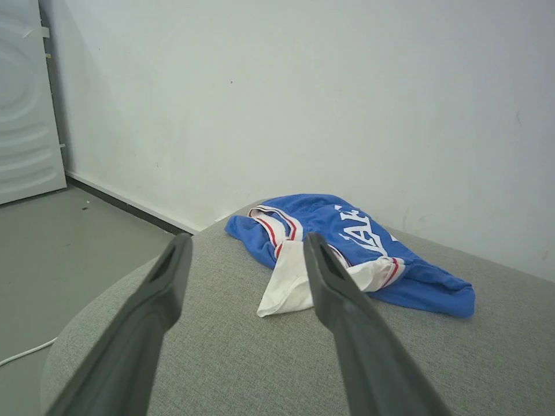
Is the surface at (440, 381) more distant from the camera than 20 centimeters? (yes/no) Yes.
